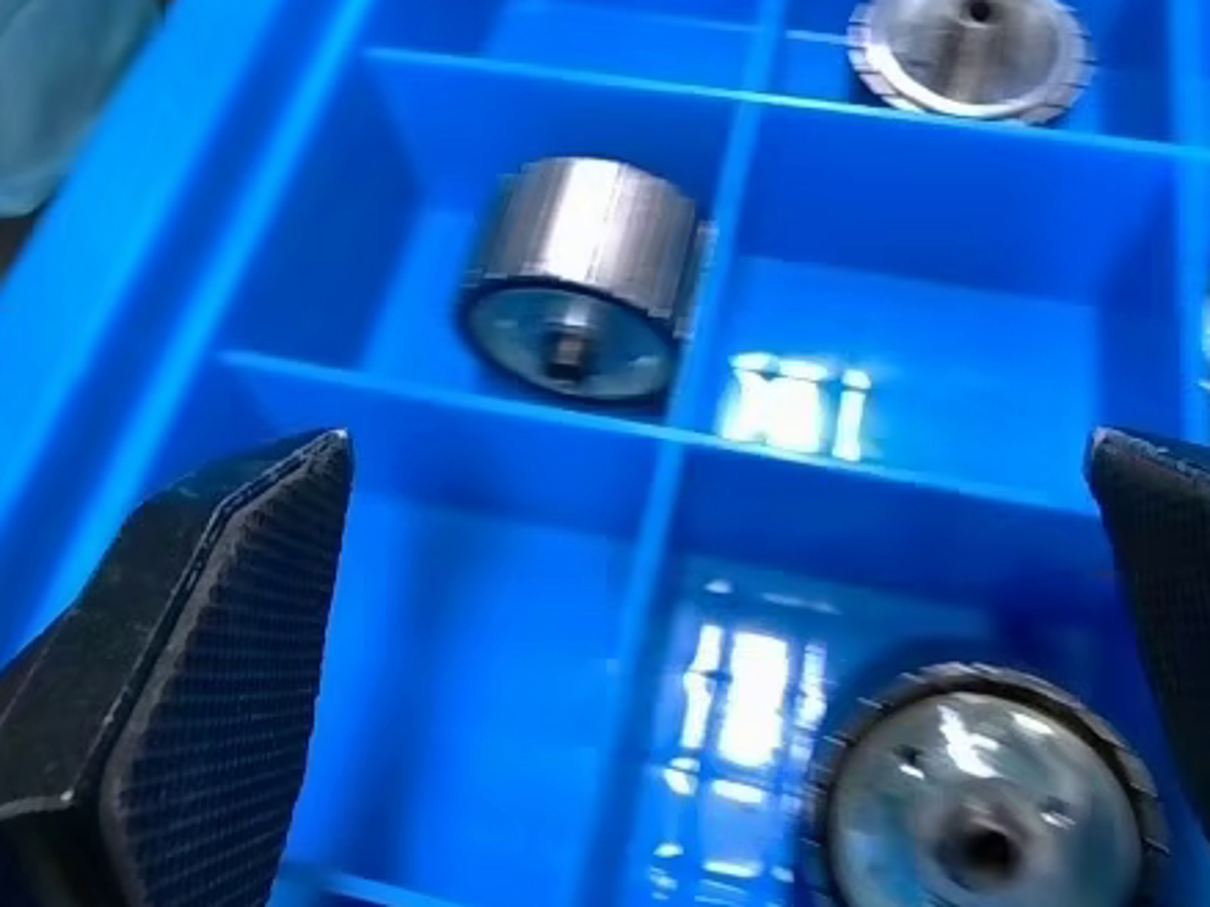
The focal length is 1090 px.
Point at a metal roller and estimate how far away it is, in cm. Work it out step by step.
Pixel: (982, 825)
Opposite edges: (806, 836), (1164, 836)
Size in pixels = 1164 - 806 = 358 px
True size ≈ 3.5 cm
Depth = focal length × true size / size in pixels = 1090 × 3.5 / 358 = 10.7 cm
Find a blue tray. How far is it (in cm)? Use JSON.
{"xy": [547, 591], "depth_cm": 14.5}
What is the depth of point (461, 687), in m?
0.139
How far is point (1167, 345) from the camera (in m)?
0.130
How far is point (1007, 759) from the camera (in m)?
0.109
